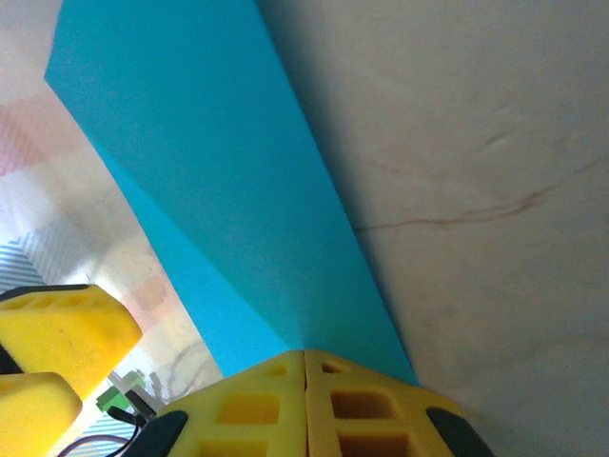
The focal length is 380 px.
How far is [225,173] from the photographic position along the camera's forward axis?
74mm

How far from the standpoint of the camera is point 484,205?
0.145ft

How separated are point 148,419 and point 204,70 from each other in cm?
48.3

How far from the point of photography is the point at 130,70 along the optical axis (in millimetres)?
78

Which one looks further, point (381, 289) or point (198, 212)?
point (198, 212)

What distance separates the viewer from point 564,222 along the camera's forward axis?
3.9cm

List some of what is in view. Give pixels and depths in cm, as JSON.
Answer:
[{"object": "paper", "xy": [219, 162], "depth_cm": 7.4}]

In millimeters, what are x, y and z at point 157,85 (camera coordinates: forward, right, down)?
(74, -28, -29)

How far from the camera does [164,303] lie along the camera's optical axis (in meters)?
0.159

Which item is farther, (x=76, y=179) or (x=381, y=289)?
(x=76, y=179)

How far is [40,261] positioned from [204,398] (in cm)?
43.4

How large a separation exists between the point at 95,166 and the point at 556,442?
0.142m

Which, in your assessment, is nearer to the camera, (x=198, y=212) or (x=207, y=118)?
(x=207, y=118)

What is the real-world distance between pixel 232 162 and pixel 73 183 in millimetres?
121

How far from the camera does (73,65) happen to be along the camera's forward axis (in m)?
0.095

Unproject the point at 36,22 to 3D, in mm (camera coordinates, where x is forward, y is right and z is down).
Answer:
(100, -71, -56)

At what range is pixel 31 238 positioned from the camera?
14.01 inches

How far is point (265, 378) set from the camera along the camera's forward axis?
0.075 m
